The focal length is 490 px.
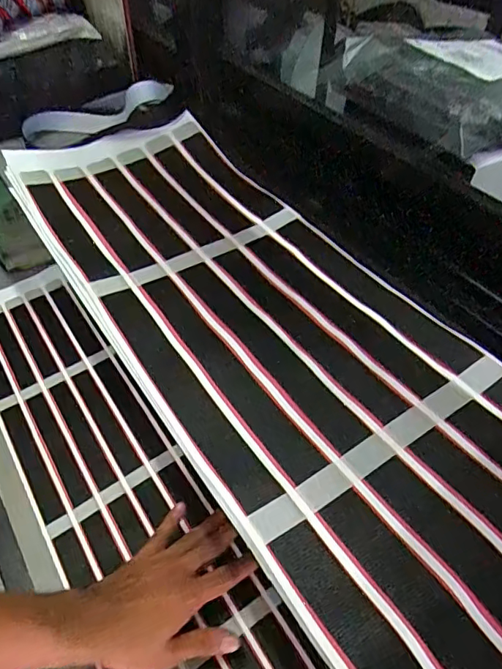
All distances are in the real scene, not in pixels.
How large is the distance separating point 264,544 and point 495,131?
351 millimetres

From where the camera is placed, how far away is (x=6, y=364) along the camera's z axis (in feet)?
2.438

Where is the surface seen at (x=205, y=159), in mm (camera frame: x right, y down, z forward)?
(-51, -198, 556)

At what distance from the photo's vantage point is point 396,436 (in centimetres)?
31.0

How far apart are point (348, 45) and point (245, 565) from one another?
510 millimetres

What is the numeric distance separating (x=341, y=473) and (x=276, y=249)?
225mm

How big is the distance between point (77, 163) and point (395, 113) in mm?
330

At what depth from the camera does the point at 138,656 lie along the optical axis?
1.399ft

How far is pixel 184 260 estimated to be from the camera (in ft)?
1.437

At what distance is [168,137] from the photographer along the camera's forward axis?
55.7 cm

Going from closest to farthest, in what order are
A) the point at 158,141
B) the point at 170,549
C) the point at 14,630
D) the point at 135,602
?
the point at 14,630 < the point at 135,602 < the point at 170,549 < the point at 158,141

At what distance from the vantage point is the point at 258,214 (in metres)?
0.478

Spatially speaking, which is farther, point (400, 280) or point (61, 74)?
point (61, 74)

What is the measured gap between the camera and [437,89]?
40.6 centimetres

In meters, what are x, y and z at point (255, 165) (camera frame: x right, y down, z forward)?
(0.004, -0.178, 0.520)

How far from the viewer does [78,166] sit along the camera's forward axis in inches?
20.76

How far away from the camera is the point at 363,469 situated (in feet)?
0.975

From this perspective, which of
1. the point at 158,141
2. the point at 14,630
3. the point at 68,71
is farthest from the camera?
the point at 68,71

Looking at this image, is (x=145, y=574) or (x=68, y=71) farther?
(x=68, y=71)

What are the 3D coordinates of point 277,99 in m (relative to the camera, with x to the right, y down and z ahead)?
(0.029, -0.256, 0.535)

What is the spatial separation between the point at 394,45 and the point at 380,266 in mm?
192

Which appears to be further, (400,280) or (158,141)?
(158,141)

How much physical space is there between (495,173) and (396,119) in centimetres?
9.5
